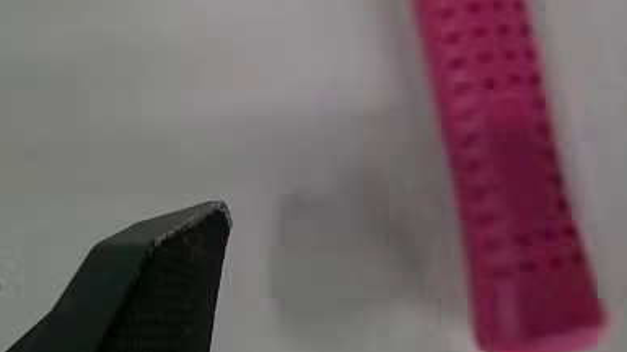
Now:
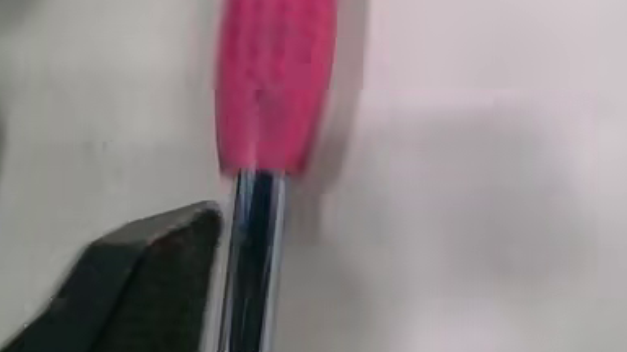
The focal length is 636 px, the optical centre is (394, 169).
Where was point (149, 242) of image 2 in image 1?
on the gripper
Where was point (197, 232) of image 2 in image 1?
on the gripper
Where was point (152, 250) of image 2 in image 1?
on the gripper
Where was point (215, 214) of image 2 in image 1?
on the gripper
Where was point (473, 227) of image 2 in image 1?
out of view
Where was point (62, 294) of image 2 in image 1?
on the gripper
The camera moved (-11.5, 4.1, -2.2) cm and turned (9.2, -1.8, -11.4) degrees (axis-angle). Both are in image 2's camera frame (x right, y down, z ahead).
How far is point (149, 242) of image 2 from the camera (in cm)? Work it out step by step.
Match in image 1: it moves with the camera, so can't triangulate
Estimated depth ≈ 7.5 cm
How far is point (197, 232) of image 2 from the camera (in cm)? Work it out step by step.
Match in image 1: it moves with the camera, so can't triangulate
Estimated depth ≈ 9.1 cm
